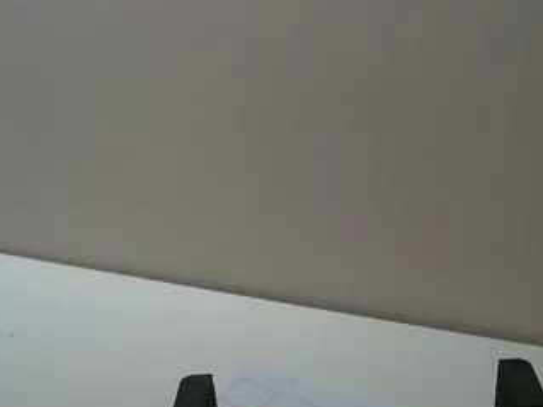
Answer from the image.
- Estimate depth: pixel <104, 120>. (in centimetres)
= 69.9
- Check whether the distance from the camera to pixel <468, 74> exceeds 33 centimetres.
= Yes
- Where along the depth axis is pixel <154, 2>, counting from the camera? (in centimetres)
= 62.8
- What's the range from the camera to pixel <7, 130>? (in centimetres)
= 75.0
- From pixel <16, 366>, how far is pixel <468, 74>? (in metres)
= 0.462
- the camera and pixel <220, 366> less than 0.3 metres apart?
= No
